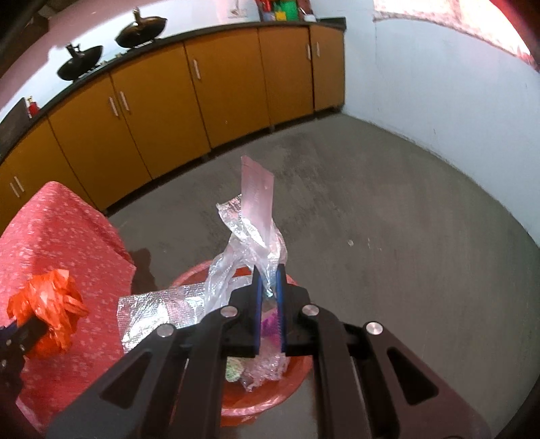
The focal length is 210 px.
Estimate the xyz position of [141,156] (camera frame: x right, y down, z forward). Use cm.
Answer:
(-66.7, -33.4, 90.6)

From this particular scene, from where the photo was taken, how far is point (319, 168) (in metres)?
1.000

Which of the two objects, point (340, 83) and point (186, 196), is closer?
point (186, 196)

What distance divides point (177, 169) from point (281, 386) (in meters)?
1.214

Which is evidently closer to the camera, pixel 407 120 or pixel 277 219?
pixel 277 219

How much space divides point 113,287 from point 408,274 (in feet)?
2.870

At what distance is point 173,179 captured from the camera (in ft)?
3.626

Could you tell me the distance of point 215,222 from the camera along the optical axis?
0.834 m

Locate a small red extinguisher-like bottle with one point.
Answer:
[31, 106]

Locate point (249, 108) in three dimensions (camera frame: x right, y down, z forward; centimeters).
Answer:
(-11.4, -66.2, 110.3)

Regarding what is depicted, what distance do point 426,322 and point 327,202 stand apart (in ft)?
1.973

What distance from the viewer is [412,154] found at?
1035 millimetres

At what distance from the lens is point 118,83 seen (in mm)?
600

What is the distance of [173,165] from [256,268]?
113.7cm

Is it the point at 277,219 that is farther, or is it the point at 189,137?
the point at 189,137

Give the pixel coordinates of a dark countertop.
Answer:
[168, 39]

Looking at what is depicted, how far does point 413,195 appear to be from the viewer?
79.9 centimetres

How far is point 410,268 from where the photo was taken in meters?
0.574

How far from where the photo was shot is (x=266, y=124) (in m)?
1.235
